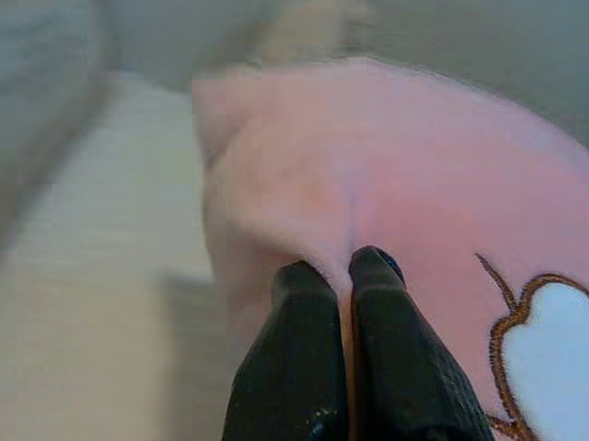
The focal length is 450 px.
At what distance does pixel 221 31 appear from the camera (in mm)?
915

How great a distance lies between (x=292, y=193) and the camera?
0.12 metres

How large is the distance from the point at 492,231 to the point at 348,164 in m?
0.05

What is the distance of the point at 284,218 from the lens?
0.10 m

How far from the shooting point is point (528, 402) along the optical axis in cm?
9.8

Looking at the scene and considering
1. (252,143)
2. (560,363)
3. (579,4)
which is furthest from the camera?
(579,4)

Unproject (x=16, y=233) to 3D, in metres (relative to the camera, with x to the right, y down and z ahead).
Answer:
(-0.257, 0.012, 0.413)

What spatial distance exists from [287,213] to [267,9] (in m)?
0.89

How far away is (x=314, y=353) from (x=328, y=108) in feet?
0.40

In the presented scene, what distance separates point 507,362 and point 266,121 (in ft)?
0.36

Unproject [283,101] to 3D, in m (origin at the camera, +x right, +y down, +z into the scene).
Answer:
(-0.004, -0.047, 0.177)

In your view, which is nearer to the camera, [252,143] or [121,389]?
[252,143]

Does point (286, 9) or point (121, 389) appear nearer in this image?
point (121, 389)

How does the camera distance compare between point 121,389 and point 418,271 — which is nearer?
point 418,271

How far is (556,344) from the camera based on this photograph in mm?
111

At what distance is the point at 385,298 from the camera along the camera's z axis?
74 mm

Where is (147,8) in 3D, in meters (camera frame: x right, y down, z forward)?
(-0.294, -0.427, 0.907)

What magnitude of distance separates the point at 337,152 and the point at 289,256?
2.19 inches

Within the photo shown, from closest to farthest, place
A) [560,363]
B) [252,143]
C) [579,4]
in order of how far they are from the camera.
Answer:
[560,363]
[252,143]
[579,4]

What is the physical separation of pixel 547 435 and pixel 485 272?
0.04m

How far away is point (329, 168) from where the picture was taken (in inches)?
5.10

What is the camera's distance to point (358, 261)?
0.299 ft

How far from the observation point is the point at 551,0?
0.85 meters
